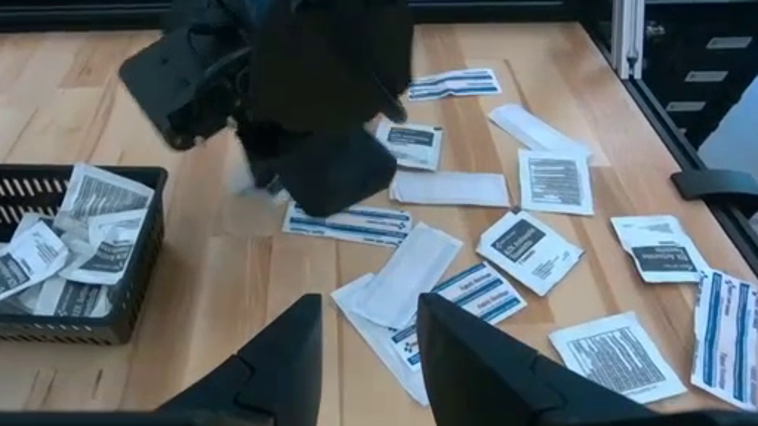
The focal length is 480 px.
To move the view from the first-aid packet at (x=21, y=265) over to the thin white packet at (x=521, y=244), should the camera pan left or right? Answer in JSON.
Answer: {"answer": "right"}
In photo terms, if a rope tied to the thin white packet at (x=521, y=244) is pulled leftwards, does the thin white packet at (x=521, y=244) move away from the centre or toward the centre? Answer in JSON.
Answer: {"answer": "toward the centre"}
